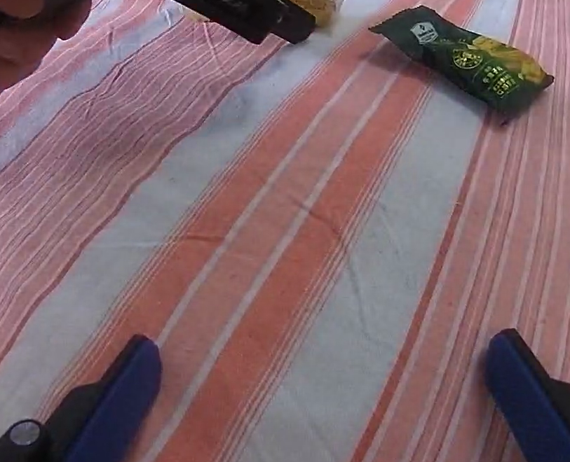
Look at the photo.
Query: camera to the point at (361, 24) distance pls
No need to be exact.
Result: 9 inches
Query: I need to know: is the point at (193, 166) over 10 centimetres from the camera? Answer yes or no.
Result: yes
